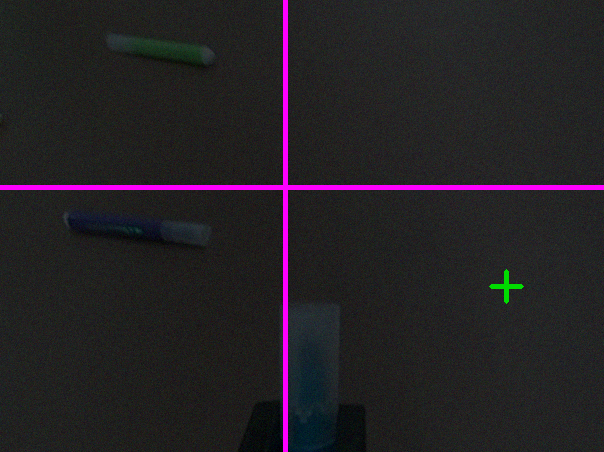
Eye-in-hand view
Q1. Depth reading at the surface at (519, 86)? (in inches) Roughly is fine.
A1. 17 inches

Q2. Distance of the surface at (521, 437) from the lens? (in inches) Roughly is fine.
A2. 12 inches

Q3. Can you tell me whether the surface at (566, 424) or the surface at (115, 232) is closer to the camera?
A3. The surface at (566, 424)

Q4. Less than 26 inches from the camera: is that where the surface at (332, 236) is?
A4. Yep

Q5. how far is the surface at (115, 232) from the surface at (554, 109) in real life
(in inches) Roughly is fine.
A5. 13 inches

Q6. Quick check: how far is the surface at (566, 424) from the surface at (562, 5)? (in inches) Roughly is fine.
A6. 13 inches

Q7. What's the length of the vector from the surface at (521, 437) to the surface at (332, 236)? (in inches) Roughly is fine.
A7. 7 inches

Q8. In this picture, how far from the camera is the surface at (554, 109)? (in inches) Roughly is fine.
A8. 16 inches

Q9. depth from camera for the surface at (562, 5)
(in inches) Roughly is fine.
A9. 18 inches

